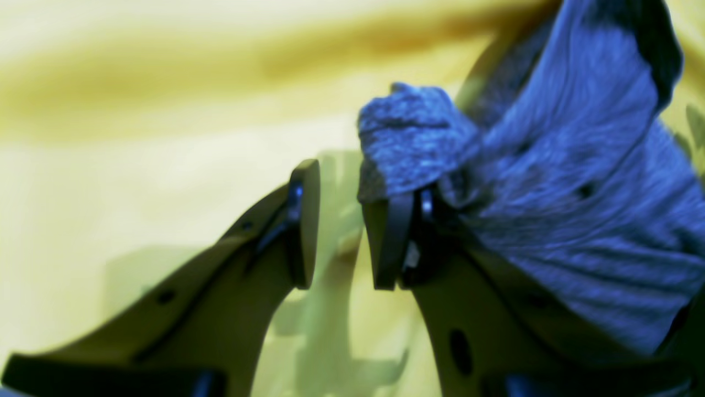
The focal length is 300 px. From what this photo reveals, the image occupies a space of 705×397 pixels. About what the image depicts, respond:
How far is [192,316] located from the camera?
0.184ft

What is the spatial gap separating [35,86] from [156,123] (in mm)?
41

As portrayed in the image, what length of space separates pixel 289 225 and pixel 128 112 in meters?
0.091

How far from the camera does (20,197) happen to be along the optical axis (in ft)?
0.362

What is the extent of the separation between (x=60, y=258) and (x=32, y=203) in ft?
0.076

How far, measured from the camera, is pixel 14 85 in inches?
4.20

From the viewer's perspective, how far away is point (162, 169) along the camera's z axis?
12.6 cm

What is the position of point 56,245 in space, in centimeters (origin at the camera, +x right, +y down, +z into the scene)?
(-11.8, 1.7, 11.5)

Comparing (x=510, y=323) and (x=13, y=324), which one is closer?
(x=510, y=323)

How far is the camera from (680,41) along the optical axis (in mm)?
246

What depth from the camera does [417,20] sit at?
0.528 feet

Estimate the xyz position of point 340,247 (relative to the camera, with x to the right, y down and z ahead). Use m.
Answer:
(-0.009, 0.024, 0.157)

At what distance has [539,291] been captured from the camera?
63 mm

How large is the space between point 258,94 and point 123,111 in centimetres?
5.4

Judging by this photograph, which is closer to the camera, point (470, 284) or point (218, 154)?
point (470, 284)

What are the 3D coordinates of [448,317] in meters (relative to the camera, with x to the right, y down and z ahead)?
(0.024, 0.031, 0.081)

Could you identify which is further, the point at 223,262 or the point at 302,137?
the point at 302,137

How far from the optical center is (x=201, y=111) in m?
0.129

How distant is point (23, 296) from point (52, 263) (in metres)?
0.016

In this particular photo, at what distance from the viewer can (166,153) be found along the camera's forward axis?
0.413ft

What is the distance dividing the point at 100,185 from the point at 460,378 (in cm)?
14.5
